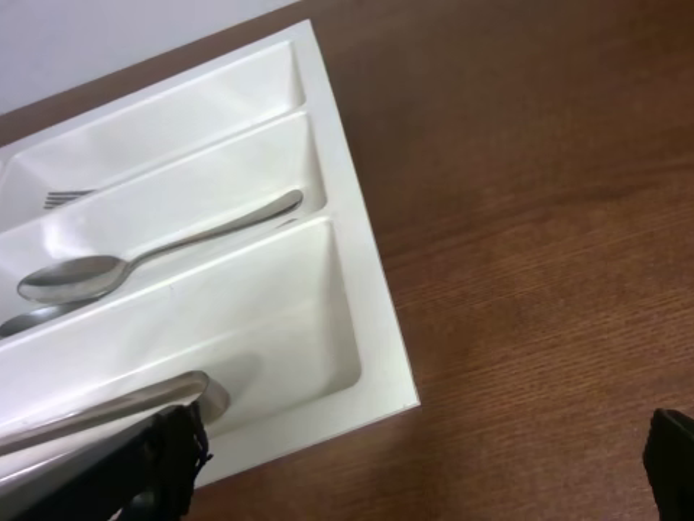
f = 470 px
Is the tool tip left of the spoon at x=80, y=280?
No
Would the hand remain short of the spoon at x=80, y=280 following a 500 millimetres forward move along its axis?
No
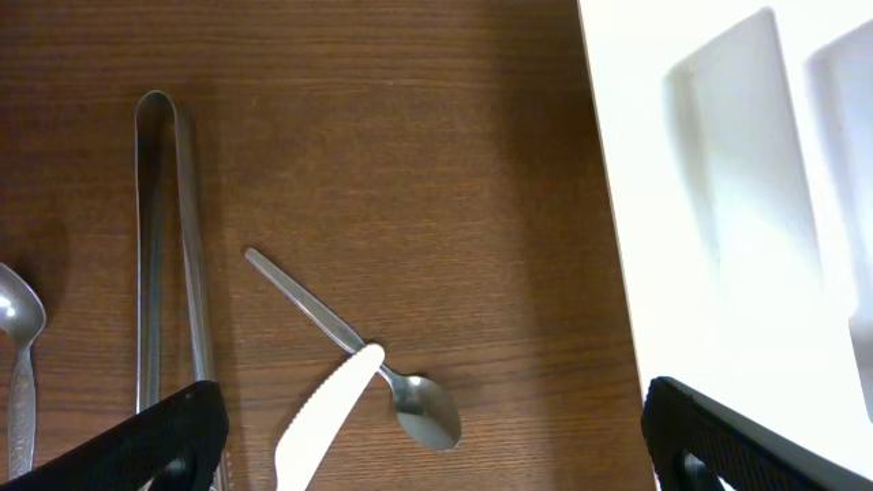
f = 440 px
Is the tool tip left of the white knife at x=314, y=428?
No
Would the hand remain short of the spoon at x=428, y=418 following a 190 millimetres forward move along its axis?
No
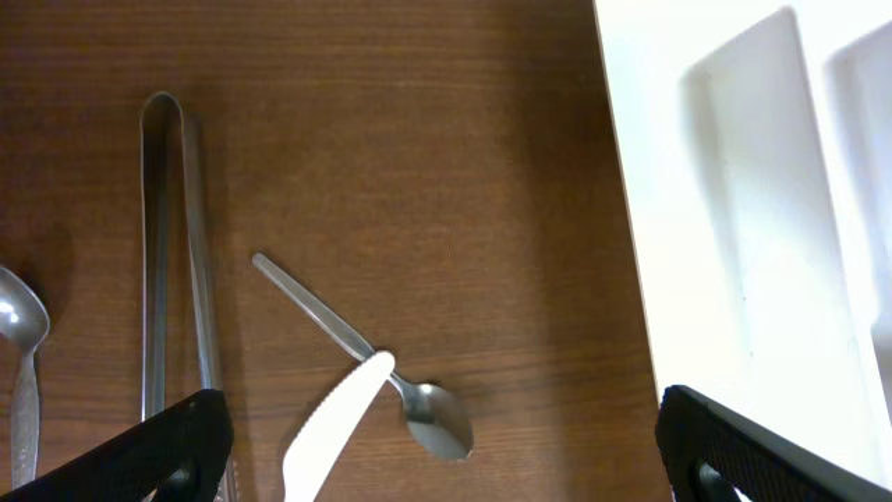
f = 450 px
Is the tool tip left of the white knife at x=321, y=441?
No
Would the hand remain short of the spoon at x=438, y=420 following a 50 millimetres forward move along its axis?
Yes
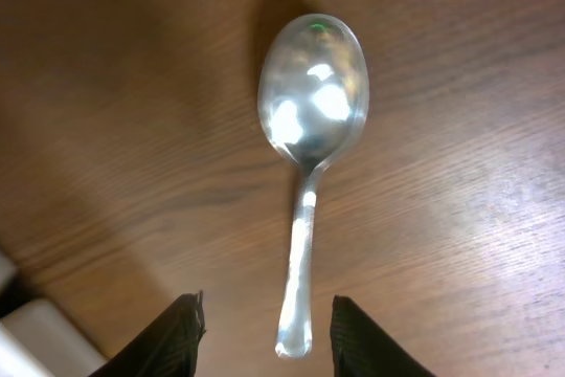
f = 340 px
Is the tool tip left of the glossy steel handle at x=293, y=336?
Yes
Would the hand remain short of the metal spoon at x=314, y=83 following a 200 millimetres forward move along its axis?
No
